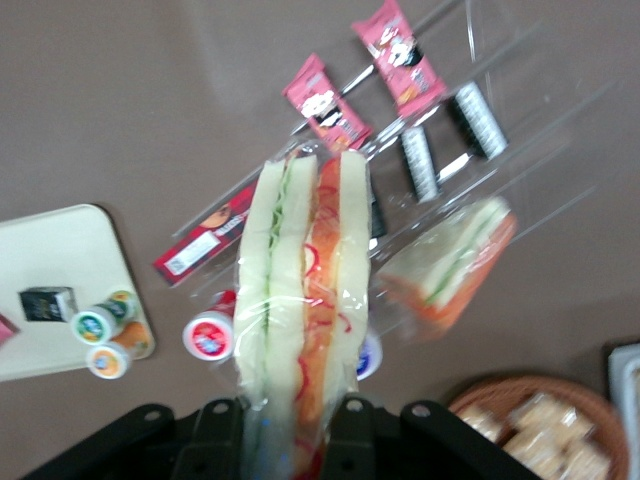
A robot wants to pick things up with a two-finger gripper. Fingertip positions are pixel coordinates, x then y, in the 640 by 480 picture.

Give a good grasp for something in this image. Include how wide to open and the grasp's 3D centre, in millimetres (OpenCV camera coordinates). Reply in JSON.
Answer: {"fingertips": [[448, 137], [493, 108]], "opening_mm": 51, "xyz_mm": [151, -122, 397]}

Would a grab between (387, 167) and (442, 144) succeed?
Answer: Yes

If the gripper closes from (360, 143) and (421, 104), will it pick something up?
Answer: No

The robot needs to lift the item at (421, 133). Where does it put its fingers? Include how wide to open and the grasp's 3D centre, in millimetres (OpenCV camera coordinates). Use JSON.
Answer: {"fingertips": [[392, 171], [440, 154]], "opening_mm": 53, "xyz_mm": [99, -83, 413]}

